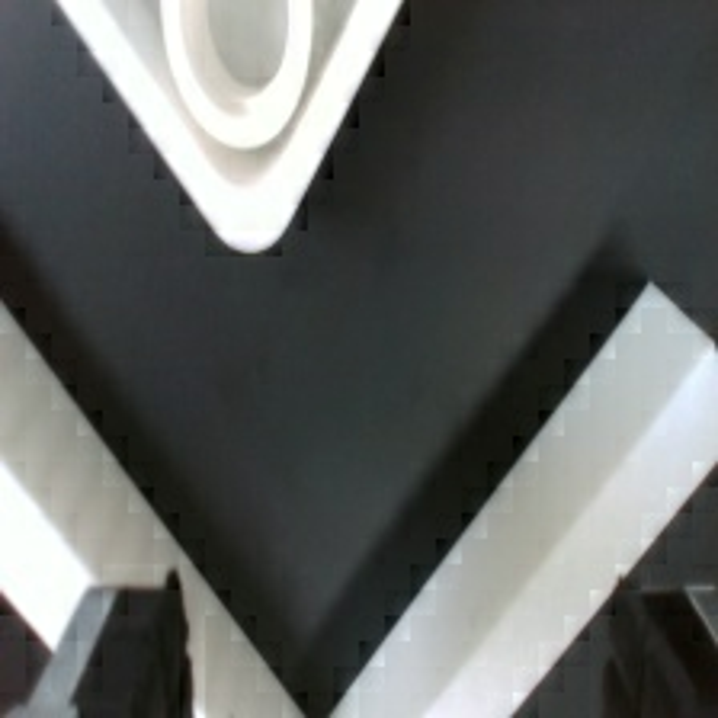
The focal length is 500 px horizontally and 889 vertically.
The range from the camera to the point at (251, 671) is 178 millimeters.
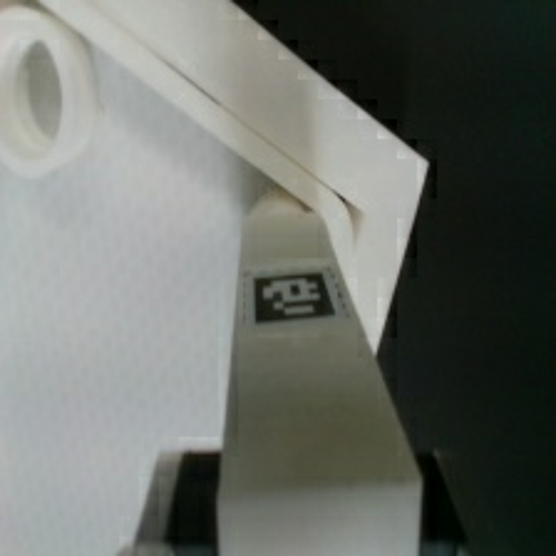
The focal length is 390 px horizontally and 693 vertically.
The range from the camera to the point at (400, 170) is 157 millimeters.
